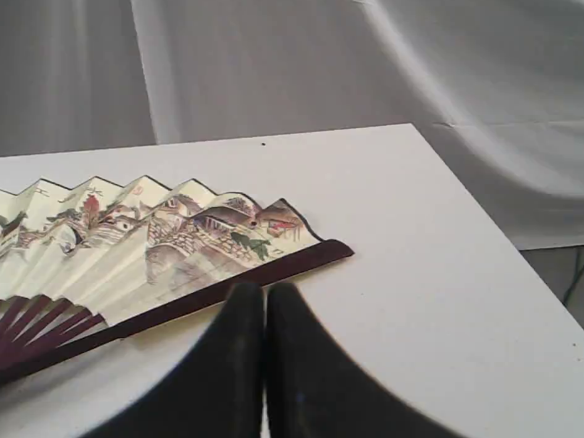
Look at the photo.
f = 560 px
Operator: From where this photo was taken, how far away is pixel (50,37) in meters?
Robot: 1.22 meters
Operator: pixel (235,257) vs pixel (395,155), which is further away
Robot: Pixel (395,155)
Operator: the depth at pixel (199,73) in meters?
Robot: 1.32 meters
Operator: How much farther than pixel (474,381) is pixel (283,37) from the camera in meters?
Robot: 0.97 meters
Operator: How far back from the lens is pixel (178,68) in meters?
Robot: 1.30 meters
